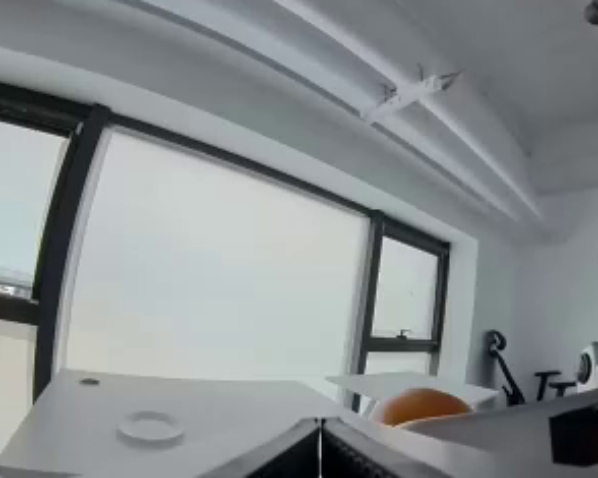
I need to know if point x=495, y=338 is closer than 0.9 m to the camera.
No

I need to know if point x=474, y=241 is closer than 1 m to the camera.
No

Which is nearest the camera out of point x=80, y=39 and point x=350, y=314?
Point x=80, y=39

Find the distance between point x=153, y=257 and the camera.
About 1.31 m

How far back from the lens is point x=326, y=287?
About 1.79 m

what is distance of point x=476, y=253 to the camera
About 2.18 m

